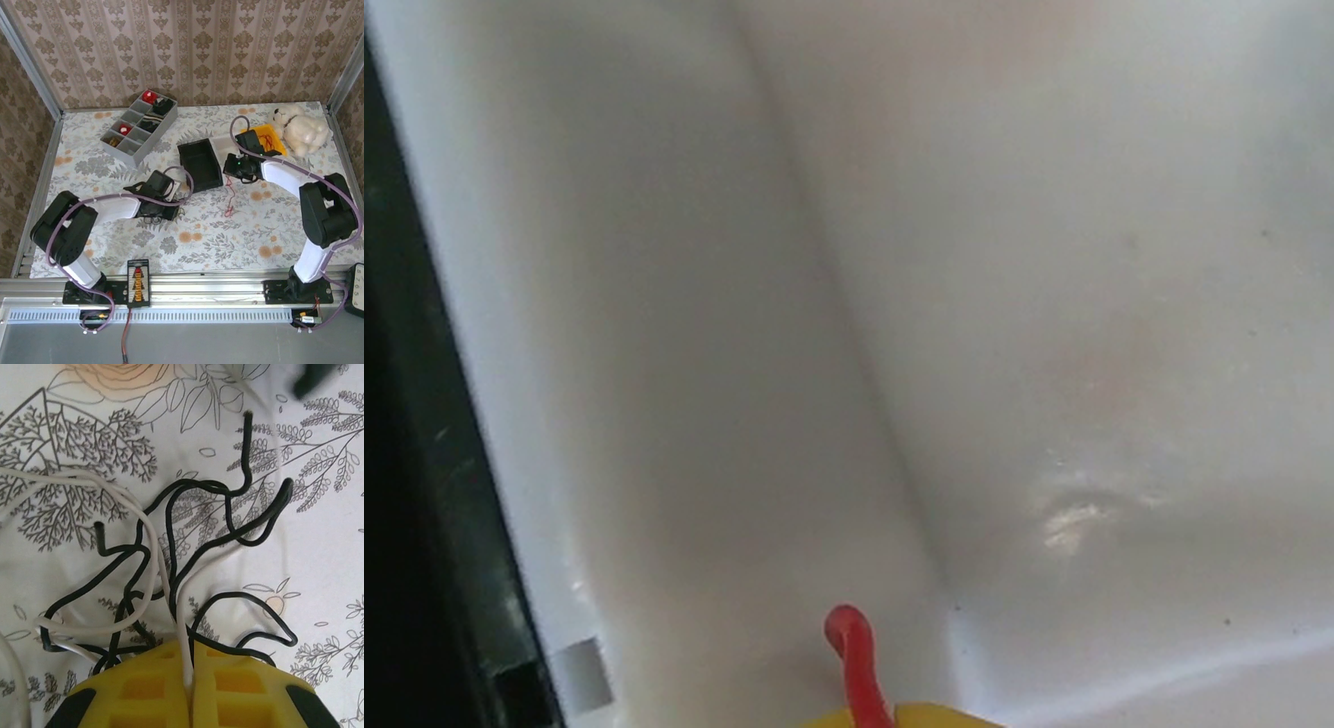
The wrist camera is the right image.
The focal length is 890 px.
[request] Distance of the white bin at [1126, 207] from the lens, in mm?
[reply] 140 mm
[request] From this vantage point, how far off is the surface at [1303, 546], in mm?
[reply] 129 mm
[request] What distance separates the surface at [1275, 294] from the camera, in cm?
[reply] 13.0 cm
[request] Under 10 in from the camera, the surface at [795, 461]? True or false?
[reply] true
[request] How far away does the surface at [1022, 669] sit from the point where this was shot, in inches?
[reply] 5.7 in
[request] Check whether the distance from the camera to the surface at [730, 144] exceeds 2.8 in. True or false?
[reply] true
